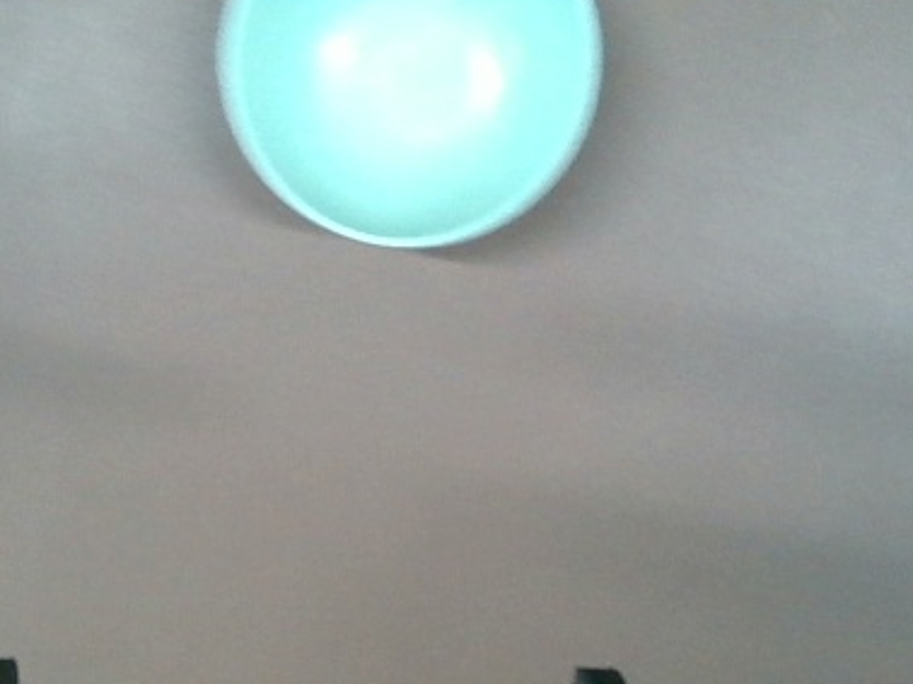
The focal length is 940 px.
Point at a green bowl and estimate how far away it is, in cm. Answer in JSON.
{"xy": [414, 44], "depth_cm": 38.5}
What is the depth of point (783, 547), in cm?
41.5
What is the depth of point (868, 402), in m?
0.401
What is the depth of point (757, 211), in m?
0.392
